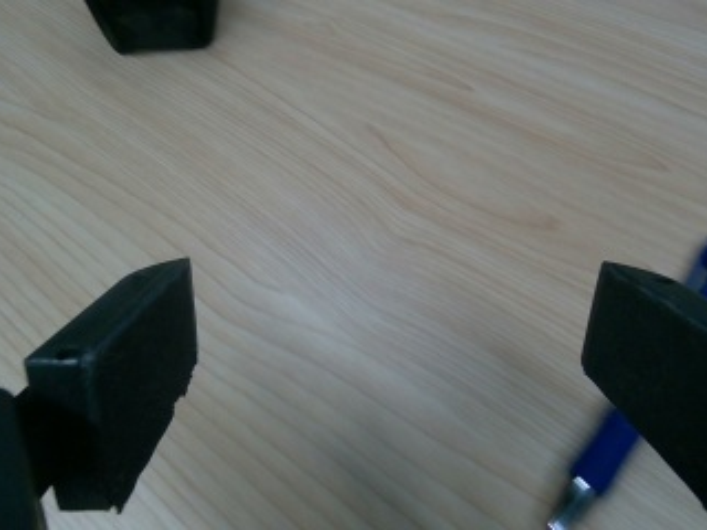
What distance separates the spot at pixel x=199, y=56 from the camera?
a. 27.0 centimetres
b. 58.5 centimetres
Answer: a.
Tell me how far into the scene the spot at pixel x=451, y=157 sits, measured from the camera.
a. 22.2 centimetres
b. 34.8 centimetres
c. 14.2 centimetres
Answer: a.
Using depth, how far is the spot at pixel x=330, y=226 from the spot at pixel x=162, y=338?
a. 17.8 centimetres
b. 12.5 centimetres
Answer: b.
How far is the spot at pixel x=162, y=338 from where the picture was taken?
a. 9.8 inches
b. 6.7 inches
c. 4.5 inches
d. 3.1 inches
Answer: d.
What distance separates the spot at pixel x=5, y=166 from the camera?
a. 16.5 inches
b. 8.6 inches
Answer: b.
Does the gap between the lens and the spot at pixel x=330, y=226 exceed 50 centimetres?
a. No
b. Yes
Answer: a.
